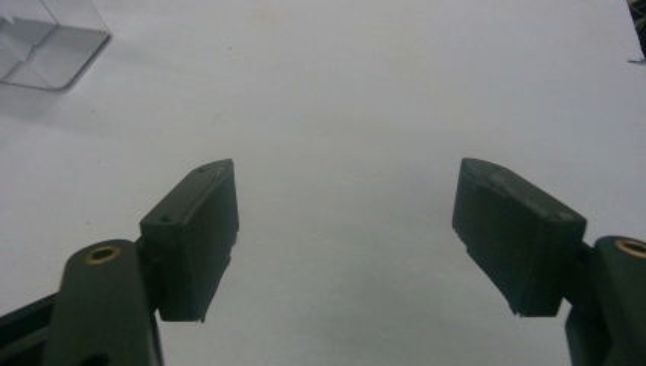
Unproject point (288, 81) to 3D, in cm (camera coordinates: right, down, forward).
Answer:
(-2.1, -6.2, 20.2)

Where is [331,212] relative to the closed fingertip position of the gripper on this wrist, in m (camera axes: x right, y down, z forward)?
(-0.005, 0.008, 0.046)

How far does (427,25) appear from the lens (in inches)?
8.93

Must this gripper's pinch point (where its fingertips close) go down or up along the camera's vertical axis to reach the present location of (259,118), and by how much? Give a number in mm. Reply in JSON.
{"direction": "up", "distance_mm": 43}

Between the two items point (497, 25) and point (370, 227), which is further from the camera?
point (497, 25)

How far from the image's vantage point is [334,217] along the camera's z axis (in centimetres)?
15.7

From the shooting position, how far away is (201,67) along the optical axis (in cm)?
21.0

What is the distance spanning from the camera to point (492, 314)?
134mm

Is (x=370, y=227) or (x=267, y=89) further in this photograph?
(x=267, y=89)

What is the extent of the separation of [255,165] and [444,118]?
0.352 ft

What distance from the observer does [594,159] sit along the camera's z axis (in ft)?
0.557

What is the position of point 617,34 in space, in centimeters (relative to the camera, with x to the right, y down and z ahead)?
(19.5, -9.8, 21.8)

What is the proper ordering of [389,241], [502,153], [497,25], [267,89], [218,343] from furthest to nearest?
[497,25] > [267,89] > [502,153] > [389,241] > [218,343]

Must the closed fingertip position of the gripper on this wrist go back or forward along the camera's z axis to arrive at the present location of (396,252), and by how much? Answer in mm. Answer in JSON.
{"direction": "forward", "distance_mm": 35}

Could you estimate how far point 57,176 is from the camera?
17.0 cm

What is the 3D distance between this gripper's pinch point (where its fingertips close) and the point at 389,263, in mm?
48

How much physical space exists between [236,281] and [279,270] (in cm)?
1.9

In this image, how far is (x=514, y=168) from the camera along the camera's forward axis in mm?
168

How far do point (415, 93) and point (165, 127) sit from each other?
14.5 centimetres

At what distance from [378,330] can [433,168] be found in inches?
3.28

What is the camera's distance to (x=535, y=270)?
0.072 m

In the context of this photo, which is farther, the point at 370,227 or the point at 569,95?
the point at 569,95

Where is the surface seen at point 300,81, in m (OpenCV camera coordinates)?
(-0.013, -0.062, 0.202)

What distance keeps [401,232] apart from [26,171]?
194mm

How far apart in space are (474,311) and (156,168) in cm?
16.5

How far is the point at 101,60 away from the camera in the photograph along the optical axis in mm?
215

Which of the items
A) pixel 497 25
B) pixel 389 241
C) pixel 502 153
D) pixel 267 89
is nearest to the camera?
pixel 389 241
